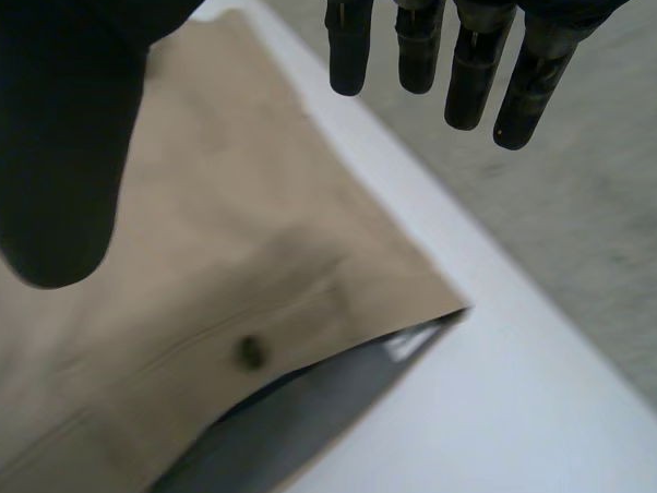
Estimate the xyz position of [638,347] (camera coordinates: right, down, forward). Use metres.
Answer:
(0.418, 0.136, 0.570)

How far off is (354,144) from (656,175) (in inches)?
15.19

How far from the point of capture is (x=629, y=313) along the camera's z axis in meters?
0.57

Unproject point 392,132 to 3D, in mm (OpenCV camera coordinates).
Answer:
(103, -184, 693)

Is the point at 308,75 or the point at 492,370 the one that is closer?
the point at 492,370

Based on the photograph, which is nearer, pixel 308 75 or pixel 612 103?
pixel 612 103

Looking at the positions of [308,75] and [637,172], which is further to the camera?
[308,75]

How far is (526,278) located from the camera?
2.051 ft

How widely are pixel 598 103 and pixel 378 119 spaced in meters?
0.31

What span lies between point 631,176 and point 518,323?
9.19 inches

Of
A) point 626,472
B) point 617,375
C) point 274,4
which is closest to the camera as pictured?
point 626,472

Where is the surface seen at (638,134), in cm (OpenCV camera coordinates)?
(38.2, -13.8, 51.9)

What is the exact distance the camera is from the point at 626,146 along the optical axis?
52.9cm

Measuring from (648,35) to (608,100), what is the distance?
0.08 m

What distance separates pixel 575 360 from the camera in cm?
56.0

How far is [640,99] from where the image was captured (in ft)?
1.68

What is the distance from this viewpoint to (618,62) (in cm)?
51.4

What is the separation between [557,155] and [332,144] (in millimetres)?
304

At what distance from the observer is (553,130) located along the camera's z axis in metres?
0.57

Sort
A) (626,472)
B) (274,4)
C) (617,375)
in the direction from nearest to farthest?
(626,472) < (617,375) < (274,4)

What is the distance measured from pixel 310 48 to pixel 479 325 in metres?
0.54

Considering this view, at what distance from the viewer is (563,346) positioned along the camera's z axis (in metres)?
0.56

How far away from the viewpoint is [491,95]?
59.8 centimetres
